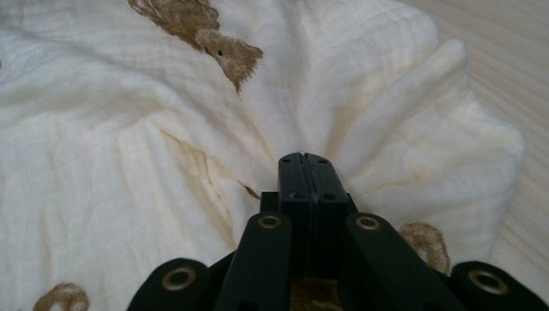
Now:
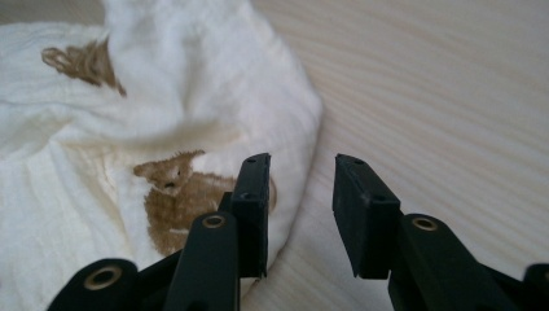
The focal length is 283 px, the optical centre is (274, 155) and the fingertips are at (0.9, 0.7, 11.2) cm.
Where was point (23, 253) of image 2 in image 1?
[115, 260]
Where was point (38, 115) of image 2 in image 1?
[136, 91]
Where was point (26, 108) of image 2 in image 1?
[124, 75]
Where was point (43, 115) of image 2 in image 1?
[143, 93]
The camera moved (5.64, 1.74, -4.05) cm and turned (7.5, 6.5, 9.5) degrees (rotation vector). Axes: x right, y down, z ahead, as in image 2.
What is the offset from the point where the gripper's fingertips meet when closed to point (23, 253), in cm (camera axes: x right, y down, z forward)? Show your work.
Match in image 1: (115, 260)
Lens distortion: small
With the camera's turn undone = (115, 260) rotated by (-7.5, -6.5, -9.5) degrees = (83, 347)
Parallax in y = 347 - 253 = 94 px
Pixels from centre = 347 - 155 = 192 px
Depth = (focal length · move down - pixels from centre · move ahead) / parallax = (283 · 1.74 - 192 · (-4.05)) / 94 = (492.42 - (-777.6)) / 94 = 1270.02 / 94 = 13.5 cm
Right of the camera = (x - centre x) · depth / focal length = (23 - 274) · 13.5 / 283 = -12.0 cm
Down from the camera = (y - centre y) · depth / focal length = (253 - 155) · 13.5 / 283 = 4.7 cm
From the fingertips = (right, down, depth) - fingertips = (-12.0, 4.7, 13.5) - (0.9, 0.7, 11.2) = (-12.9, 4.0, 2.3) cm
Between the fingers? no
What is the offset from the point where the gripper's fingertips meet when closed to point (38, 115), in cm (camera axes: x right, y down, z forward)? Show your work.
Match in image 1: (136, 91)
Lens distortion: small
With the camera's turn undone = (136, 91) rotated by (-7.5, -6.5, -9.5) degrees = (90, 153)
Parallax in x = 90 - 38 = 52 px
Pixels from centre = 90 - 274 = -184 px
Depth = (focal length · move right - pixels from centre · move ahead) / parallax = (283 · 5.64 - (-184) · (-4.05)) / 52 = (1596.12 - 745.2) / 52 = 850.92 / 52 = 16.4 cm
Right of the camera ≈ -13.9 cm
Down from the camera ≈ -2.3 cm
From the fingertips = (right, down, depth) - fingertips = (-13.9, -2.3, 16.4) - (0.9, 0.7, 11.2) = (-14.8, -3.0, 5.2) cm
Between the fingers? no
